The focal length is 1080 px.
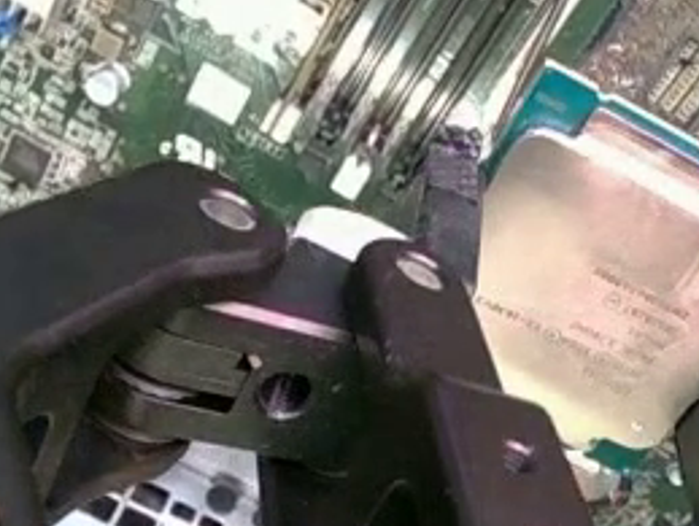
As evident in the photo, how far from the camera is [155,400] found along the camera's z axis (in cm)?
10.2

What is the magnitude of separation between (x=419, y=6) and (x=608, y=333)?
13.4 centimetres

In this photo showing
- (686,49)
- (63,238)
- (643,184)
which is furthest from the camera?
(686,49)

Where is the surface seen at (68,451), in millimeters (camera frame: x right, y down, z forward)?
(-25, 17, 101)

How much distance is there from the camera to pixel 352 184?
0.878ft

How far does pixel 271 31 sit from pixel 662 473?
0.170 meters

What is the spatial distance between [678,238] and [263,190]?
0.171 m

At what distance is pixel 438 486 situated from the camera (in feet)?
0.261

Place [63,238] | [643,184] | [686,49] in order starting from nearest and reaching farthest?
[63,238] → [643,184] → [686,49]

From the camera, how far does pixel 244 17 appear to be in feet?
0.892

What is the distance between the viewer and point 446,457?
0.081 metres

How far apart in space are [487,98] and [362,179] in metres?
0.036

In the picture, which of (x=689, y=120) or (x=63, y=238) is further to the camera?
(x=689, y=120)

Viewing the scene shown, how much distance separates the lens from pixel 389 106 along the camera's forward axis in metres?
0.271

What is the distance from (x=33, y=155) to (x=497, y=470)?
24.3 cm

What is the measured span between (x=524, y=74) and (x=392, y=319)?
0.567 feet

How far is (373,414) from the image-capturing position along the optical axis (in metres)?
0.096

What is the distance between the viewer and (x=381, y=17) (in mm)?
261

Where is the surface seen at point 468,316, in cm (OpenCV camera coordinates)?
(1.2, 0.5, 10.6)

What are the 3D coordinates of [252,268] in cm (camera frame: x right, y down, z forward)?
(-0.9, 0.1, 10.4)

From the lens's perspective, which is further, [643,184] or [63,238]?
[643,184]

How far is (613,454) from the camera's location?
15.7cm

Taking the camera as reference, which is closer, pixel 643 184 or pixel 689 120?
pixel 643 184
